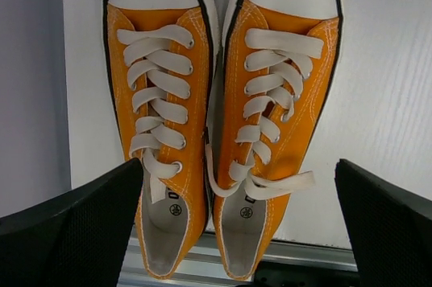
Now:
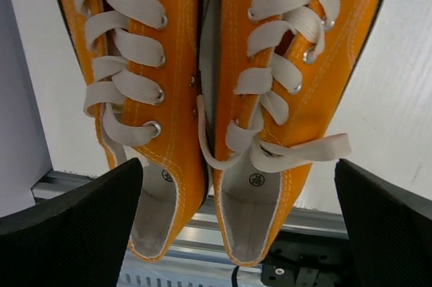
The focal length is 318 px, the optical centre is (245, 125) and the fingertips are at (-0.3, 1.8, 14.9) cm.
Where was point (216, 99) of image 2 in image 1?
[219, 148]
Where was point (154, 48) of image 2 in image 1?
[182, 111]
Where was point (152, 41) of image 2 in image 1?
[181, 107]
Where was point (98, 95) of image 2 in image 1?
[141, 142]
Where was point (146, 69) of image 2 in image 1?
[176, 125]
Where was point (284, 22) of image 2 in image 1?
[267, 97]
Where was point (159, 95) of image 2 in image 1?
[183, 143]
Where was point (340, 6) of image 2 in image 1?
[303, 86]
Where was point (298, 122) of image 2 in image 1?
[278, 163]
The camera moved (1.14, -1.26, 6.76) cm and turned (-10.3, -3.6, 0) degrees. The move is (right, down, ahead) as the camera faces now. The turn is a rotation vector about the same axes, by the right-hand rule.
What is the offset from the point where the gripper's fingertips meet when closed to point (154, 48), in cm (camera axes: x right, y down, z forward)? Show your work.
Match in image 1: (182, 111)
Lens distortion: small
Corrected for the turn = (182, 111) rotated by (10.3, 3.6, 0) degrees = (201, 53)
Shift in x = 201 − 154 = 47 px
Pixels from centre = 201 − 245 = -44 px
Depth = (focal length × move right − pixels from centre × move ahead) ÷ shift = (318 × 1.14 − (-44) × 6.76) ÷ 47 = (362.52 − (-297.44)) ÷ 47 = 659.96 ÷ 47 = 14.0 cm
Right of the camera = (x − centre x) × depth ÷ focal length = (154 − 245) × 14.0 ÷ 318 = -4.0 cm
Down from the camera = (y − centre y) × depth ÷ focal length = (48 − 125) × 14.0 ÷ 318 = -3.4 cm
Offset = (right, down, depth) − fingertips = (-4.0, -3.4, 14.0) − (-0.3, 1.8, 14.9) = (-3.7, -5.2, -0.9) cm
Between the fingers? no
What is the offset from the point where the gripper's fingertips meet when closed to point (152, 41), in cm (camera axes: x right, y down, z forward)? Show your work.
Match in image 1: (181, 107)
Lens distortion: small
Corrected for the turn = (181, 107) rotated by (10.3, 3.6, 0) degrees = (200, 49)
Shift in x = 200 − 152 = 48 px
Pixels from centre = 200 − 245 = -45 px
Depth = (focal length × move right − pixels from centre × move ahead) ÷ shift = (318 × 1.14 − (-45) × 6.76) ÷ 48 = (362.52 − (-304.2)) ÷ 48 = 666.72 ÷ 48 = 13.9 cm
Right of the camera = (x − centre x) × depth ÷ focal length = (152 − 245) × 13.9 ÷ 318 = -4.1 cm
Down from the camera = (y − centre y) × depth ÷ focal length = (41 − 125) × 13.9 ÷ 318 = -3.7 cm
Offset = (right, down, depth) − fingertips = (-4.1, -3.7, 13.9) − (-0.3, 1.8, 14.9) = (-3.8, -5.5, -1.0) cm
Between the fingers? no
